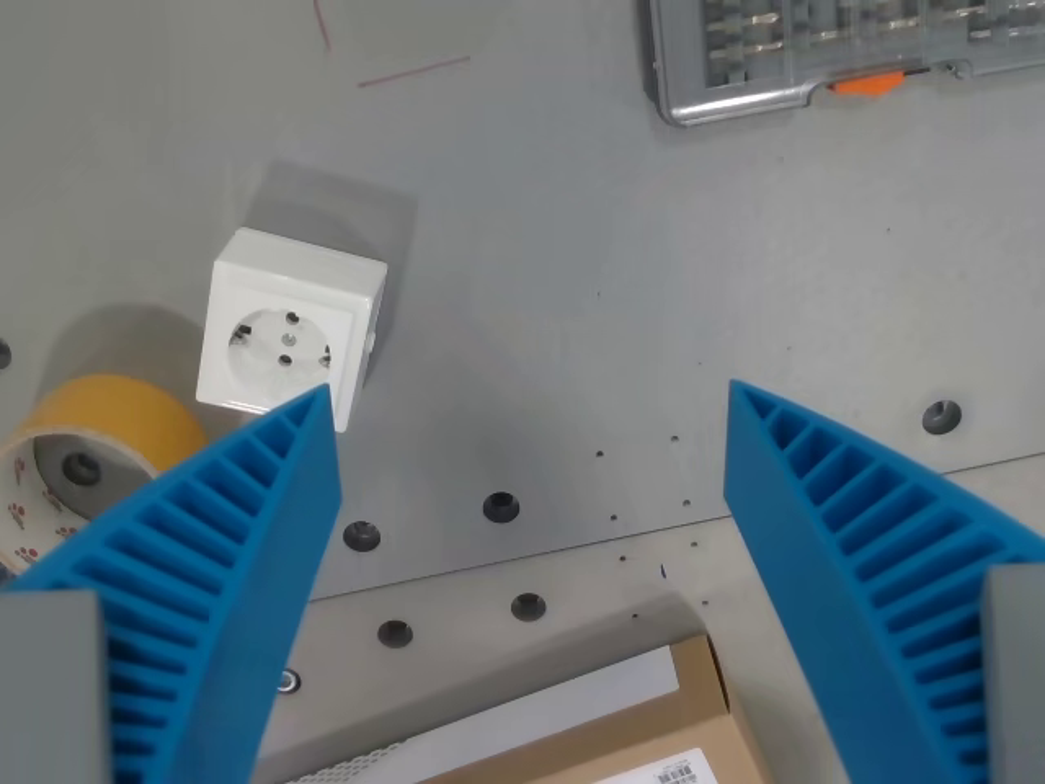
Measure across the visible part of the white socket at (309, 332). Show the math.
Physical size ≈ 6.3 cm
Edge pixels: (208, 311), (371, 345)
Apparent size = √((371 - 208)² + (345 - 311)²) = 167 px
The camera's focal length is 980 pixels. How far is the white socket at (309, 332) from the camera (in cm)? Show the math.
Depth = focal length · physical size / apparent size = 980 · 6.3 / 167 = 37.0 cm
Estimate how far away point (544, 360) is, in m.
0.45
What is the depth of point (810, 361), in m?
0.45
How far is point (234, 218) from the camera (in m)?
0.41
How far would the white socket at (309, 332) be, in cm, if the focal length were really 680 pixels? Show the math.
Depth = focal length · physical size / apparent size = 680 · 6.3 / 167 = 25.7 cm
